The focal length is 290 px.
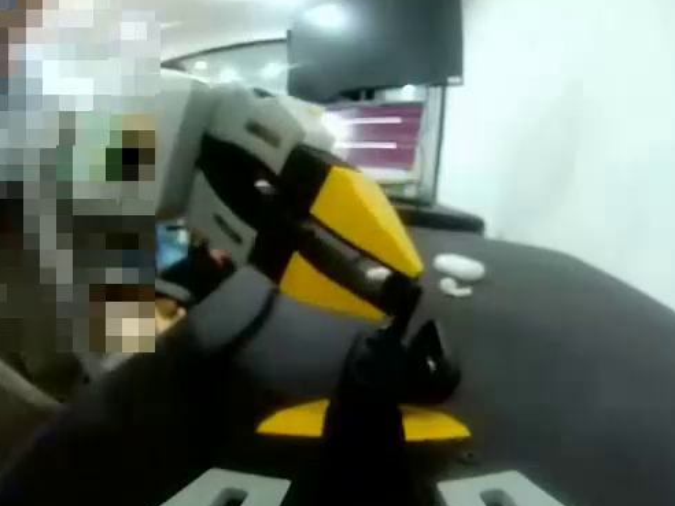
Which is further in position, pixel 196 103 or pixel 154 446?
pixel 196 103

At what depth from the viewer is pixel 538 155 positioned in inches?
32.46

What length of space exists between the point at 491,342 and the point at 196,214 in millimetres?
212

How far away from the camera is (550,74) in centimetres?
66.7

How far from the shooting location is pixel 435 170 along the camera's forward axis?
2.398 m

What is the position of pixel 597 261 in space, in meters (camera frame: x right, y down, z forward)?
(0.656, 0.006, 0.518)

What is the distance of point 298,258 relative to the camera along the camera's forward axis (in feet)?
0.390

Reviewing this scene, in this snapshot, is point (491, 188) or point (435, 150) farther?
point (435, 150)

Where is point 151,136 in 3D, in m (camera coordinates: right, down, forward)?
(-0.087, -0.055, 0.106)

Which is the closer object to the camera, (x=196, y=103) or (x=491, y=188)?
(x=196, y=103)

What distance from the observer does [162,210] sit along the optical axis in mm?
140

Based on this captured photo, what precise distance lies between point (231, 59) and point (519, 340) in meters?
3.442

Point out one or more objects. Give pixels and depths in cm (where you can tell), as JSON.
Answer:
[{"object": "small white earphone", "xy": [457, 290], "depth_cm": 27.4}, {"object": "dark charging case", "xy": [408, 358]}, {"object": "dark worktop", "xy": [583, 381], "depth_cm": 12.3}]

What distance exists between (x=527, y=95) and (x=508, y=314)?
112.0 cm

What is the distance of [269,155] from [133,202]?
0.257 ft

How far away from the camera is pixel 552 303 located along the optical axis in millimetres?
259

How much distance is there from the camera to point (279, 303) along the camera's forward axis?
0.760ft

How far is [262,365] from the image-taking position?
0.150 metres
